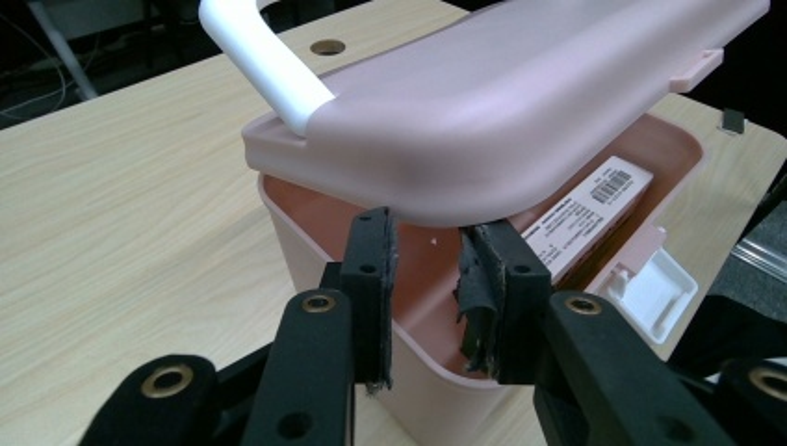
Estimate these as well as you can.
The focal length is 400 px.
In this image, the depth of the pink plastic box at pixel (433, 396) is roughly 16.2 centimeters.
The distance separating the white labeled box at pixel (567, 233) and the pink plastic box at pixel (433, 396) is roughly 12.1 centimeters.
